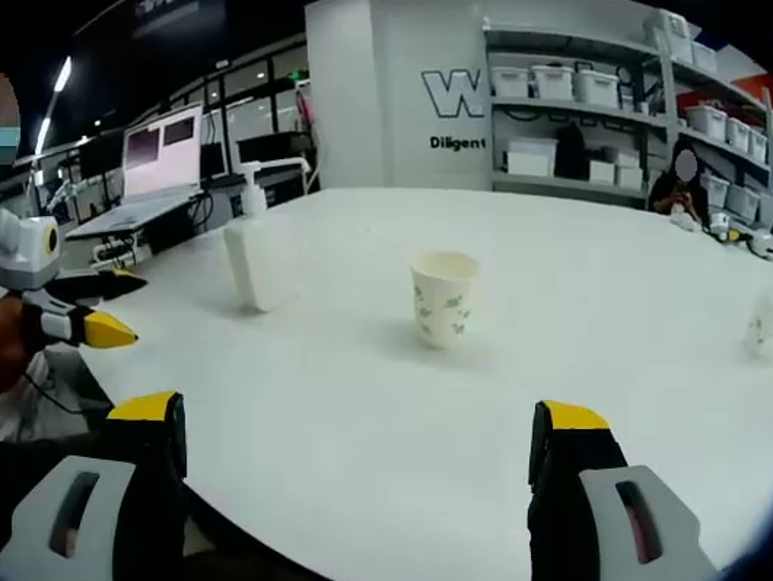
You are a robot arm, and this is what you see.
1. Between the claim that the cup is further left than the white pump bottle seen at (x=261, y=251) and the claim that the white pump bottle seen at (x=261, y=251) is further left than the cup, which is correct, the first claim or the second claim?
the second claim
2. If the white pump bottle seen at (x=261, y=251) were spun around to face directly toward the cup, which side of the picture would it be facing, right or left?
right
